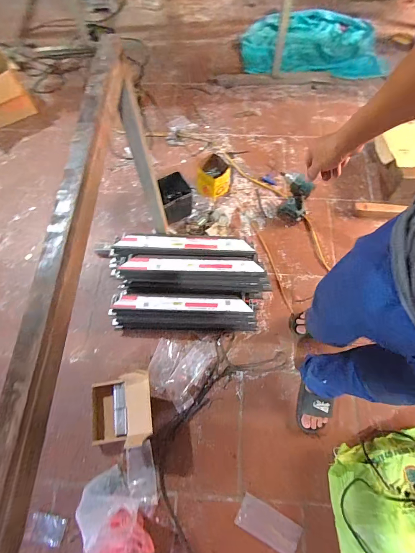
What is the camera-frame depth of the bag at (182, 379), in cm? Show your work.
Opposite edges: (180, 339), (180, 413)
Actual span across the view ≈ 28.0 cm
Apparent span = 413 − 339 = 74 px
Focal length ≈ 310 px
Depth = focal length × actual span ÷ apparent span = 310 × 28.0 ÷ 74 = 117.3 cm
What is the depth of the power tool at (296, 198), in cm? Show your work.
Opposite edges: (294, 173), (294, 222)
Actual span across the view ≈ 21.4 cm
Apparent span = 222 − 173 = 49 px
Depth = focal length × actual span ÷ apparent span = 310 × 21.4 ÷ 49 = 135.4 cm
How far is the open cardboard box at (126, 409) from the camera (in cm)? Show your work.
Opposite edges: (126, 373), (126, 448)
Actual span across the view ≈ 26.0 cm
Apparent span = 448 − 373 = 75 px
Depth = focal length × actual span ÷ apparent span = 310 × 26.0 ÷ 75 = 107.5 cm
